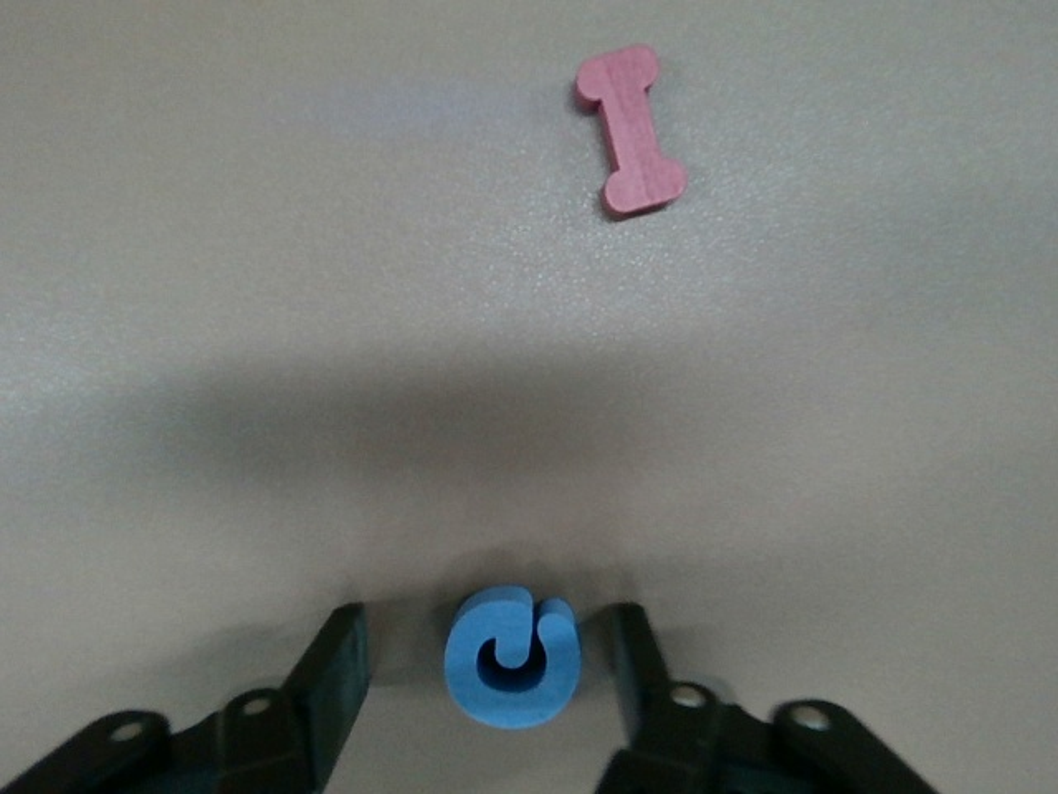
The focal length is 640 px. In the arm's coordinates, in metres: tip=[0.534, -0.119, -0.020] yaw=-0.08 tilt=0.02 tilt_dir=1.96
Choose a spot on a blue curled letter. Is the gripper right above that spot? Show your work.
Blue curled letter: at (513, 654)
Going straight down, the gripper lands at: (490, 632)
Error right in the image ≈ 0.006 m
Error up in the image ≈ 0.007 m, ignoring height (the point only appears below the landing spot because of the viewpoint)
Image right, in the arm's axes = (cos(yaw), sin(yaw)) = (cos(-0.08), sin(-0.08)) = (0.997, -0.080)
Image up, in the arm's axes = (-sin(yaw), cos(yaw)) = (0.080, 0.997)
Move = error right × image right + error up × image up = 0.006 × (0.997, -0.080) + 0.007 × (0.080, 0.997) = (0.007, 0.006) m
Goal = tip + move = (0.534, -0.119) + (0.007, 0.006) = (0.541, -0.113) m
Length of the move = √(0.007² + 0.006²) = 0.009 m
Lined up (within 0.02 m)? 0.009 < 0.02, so yes
